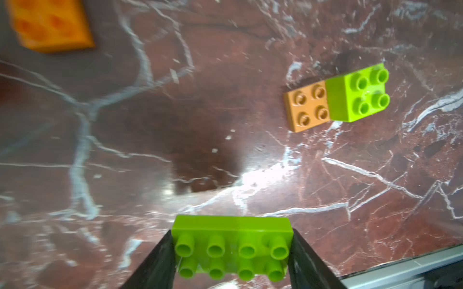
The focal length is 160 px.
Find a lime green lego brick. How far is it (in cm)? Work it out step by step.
Pixel: (243, 246)
Edge pixels: (231, 273), (232, 216)
Apparent size = sqrt((232 - 231)**2 + (273 - 216)**2) = 57 px
Real size ~ 3.0 cm
Distance = focal length * real size / apparent size = 160 * 3.0 / 57 = 8.4 cm
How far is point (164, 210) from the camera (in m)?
0.138
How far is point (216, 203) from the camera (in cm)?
14.5
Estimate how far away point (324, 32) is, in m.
0.132
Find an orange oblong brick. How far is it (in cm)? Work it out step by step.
Pixel: (306, 102)
Edge pixels: (287, 114), (327, 100)
Apparent size = sqrt((327 - 287)**2 + (114 - 100)**2) = 42 px
Real size ~ 3.4 cm
Distance = focal length * real size / apparent size = 160 * 3.4 / 42 = 13.0 cm
